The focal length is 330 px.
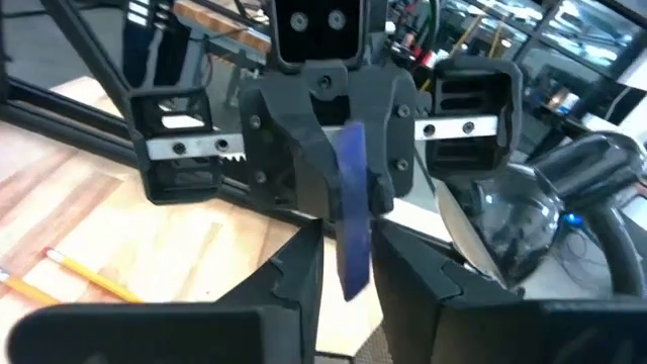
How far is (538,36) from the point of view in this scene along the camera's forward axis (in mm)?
4093

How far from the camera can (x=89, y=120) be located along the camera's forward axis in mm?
440

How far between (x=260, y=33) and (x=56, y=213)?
120.4cm

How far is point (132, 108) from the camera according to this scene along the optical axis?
0.150 m

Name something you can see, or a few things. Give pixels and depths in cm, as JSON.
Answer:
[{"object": "thin flat purple strip", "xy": [352, 228], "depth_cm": 8.7}]

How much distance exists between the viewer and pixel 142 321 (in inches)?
1.28

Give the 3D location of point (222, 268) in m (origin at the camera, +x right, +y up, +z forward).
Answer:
(-0.108, -0.098, 0.359)

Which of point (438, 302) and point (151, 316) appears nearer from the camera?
point (151, 316)

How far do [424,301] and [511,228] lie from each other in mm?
246

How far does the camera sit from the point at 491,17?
4.088m

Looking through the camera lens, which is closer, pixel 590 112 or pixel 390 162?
pixel 390 162

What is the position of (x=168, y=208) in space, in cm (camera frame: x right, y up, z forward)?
(-18.5, -3.6, 39.6)

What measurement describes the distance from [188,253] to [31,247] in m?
0.134

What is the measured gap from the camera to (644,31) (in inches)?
150.31

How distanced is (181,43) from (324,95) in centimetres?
154.5

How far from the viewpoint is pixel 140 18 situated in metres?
1.390

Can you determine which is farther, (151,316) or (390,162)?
(390,162)

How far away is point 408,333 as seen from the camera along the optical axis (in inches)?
3.00
